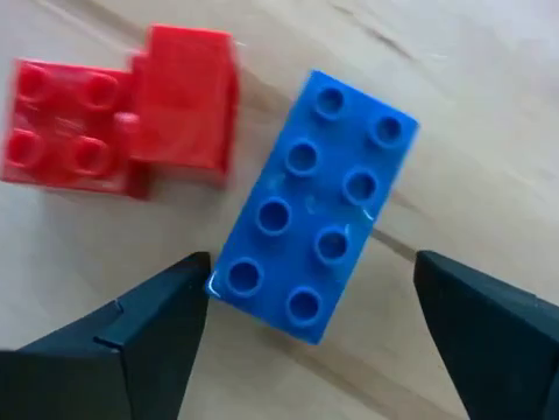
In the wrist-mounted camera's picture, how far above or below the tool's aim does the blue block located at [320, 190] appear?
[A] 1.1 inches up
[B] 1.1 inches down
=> [A]
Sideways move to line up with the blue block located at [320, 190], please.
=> 0.1 inches to the left
